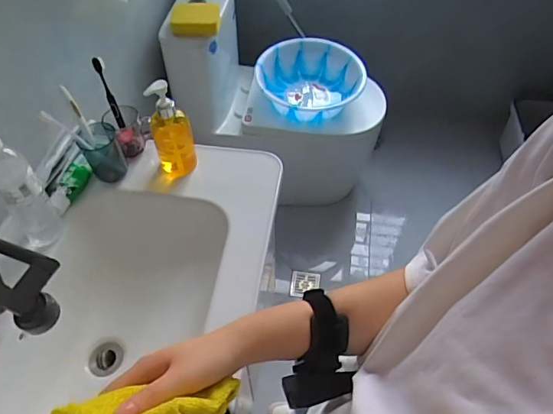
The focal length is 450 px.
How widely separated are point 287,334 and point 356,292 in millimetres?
84

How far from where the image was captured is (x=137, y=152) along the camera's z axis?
85.9cm

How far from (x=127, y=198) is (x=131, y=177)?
4.9 centimetres

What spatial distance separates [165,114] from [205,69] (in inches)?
30.08

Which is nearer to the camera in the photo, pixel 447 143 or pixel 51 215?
pixel 51 215

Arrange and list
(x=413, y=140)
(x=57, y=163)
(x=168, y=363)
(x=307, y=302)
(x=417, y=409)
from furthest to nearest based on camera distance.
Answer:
(x=413, y=140) > (x=57, y=163) > (x=307, y=302) > (x=168, y=363) > (x=417, y=409)

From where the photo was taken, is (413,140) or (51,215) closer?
(51,215)

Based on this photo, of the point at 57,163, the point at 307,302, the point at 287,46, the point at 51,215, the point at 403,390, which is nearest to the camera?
the point at 403,390

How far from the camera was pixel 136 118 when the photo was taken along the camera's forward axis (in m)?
0.86

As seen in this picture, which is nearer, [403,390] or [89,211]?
[403,390]

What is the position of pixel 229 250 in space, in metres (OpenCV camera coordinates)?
(-0.084, 0.076, 0.794)

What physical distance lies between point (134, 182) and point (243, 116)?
2.162 ft

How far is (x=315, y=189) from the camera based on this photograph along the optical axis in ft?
5.34

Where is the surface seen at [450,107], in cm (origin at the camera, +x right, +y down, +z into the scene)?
(67.2, -38.6, 177.8)

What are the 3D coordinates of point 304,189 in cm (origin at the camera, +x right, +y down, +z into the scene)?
(9.8, -6.3, 160.1)

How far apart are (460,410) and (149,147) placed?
0.74m

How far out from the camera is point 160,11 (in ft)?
5.02

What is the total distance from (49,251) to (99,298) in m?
0.12

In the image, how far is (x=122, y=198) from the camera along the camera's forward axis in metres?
0.83

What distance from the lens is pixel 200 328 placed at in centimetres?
83.8

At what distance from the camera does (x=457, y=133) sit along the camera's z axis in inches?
73.24

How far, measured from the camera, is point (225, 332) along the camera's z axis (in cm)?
40.1

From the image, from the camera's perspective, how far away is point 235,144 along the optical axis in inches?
56.64
